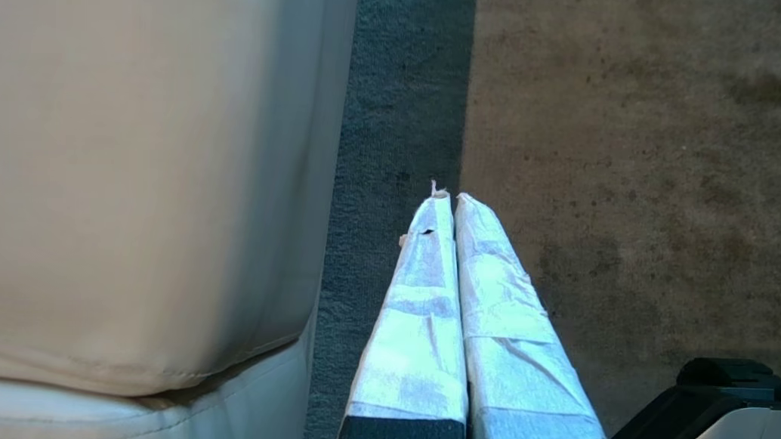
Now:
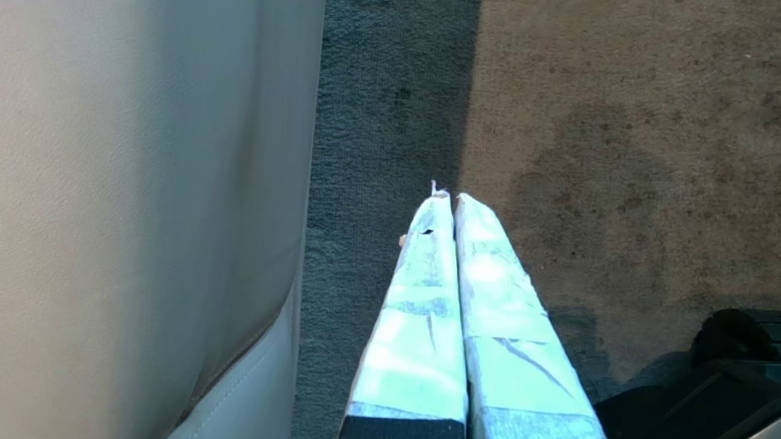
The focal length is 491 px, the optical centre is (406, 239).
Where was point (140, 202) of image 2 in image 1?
[252, 172]
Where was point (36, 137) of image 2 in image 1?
[204, 127]
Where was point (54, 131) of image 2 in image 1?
[213, 124]
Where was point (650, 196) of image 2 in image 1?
[617, 261]
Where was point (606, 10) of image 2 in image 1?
[567, 113]
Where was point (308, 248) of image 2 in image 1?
[318, 307]
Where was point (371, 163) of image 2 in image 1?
[376, 234]
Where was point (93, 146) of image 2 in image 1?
[232, 134]
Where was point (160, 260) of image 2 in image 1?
[256, 213]
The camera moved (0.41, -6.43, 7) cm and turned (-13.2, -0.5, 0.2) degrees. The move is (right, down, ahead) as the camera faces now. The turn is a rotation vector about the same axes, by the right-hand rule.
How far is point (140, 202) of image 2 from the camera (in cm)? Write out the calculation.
Same point in image 1: (252, 172)
Lens distortion: small
With the camera's turn undone = (252, 172) rotated by (13.2, 0.5, -0.2) degrees = (247, 52)
Parallax in y = 52 - 202 = -150 px
Pixels from centre = 52 - 239 = -187 px
Depth = (focal length × move down - pixels from centre × move ahead) / parallax = (491 × (-6.43) - (-187) × 7) / (-150) = (-3157.13 - (-1309)) / (-150) = -1848.13 / (-150) = 12.3 cm
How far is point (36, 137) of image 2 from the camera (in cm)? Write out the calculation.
Same point in image 1: (204, 127)
Lens distortion: small
With the camera's turn undone = (204, 127) rotated by (13.2, 0.5, -0.2) degrees = (192, 0)
Parallax in x = 192 - 36 = 156 px
Pixels from centre = 192 - 406 = -214 px
Depth = (focal length × move right - pixels from centre × move ahead) / parallax = (491 × 0.41 - (-214) × 7) / 156 = (201.31 - (-1498)) / 156 = 1699.31 / 156 = 10.9 cm
